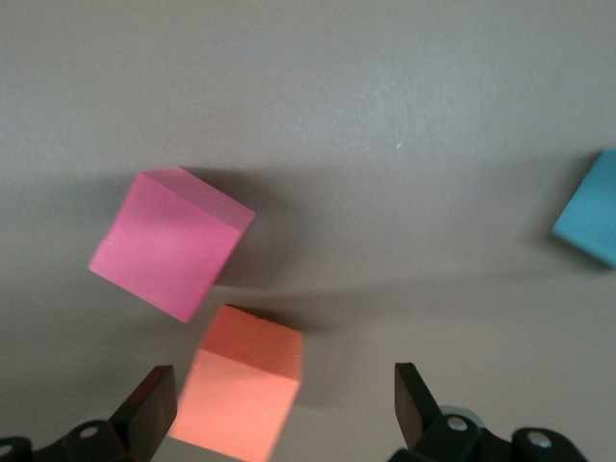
> How far left/right, up/down and in/out from the fingertips is the orange block near <242, 395>?
2.8cm left, 4.0cm down and 4.6cm forward
> Do I correct left or right to get aligned with the red block near <170, 242>?
left
> From the hand camera, give the red block near <170, 242>'s vertical offset from the gripper centerline.
5.1cm up
> Suppose you drive the end effector forward by 6cm. Would you still come up short of the red block near <170, 242>? (yes/no)
no
